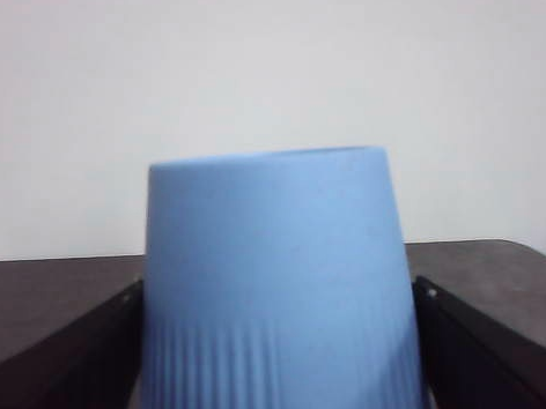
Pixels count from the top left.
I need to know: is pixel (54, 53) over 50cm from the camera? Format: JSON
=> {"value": true}
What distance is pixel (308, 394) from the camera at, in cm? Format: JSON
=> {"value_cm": 9.4}
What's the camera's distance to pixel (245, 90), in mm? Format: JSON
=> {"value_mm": 728}
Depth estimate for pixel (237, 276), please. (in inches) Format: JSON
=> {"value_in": 3.8}
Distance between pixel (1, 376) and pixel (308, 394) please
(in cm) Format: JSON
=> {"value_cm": 5.1}
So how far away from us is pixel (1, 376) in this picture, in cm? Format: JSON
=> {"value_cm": 8.7}
